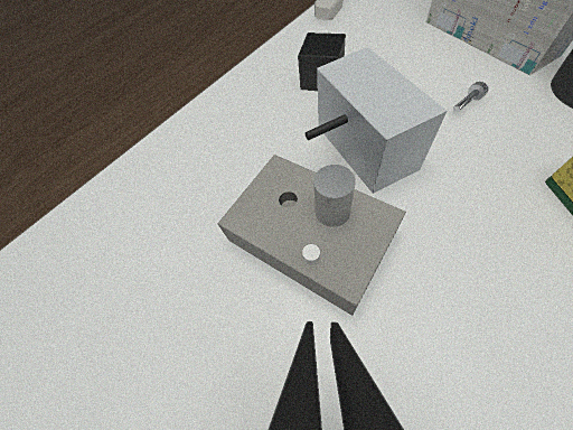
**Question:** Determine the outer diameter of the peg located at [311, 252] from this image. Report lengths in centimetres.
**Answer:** 1.0 cm

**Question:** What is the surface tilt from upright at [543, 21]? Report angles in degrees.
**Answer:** 0°

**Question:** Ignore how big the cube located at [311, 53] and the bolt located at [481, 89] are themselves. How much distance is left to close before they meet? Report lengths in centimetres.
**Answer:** 10.3 cm

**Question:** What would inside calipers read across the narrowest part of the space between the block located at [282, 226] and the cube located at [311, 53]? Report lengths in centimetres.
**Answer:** 10.8 cm

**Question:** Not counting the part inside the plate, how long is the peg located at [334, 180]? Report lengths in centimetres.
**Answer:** 3.3 cm

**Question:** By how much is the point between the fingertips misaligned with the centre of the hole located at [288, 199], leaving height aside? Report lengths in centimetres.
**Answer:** 9.1 cm

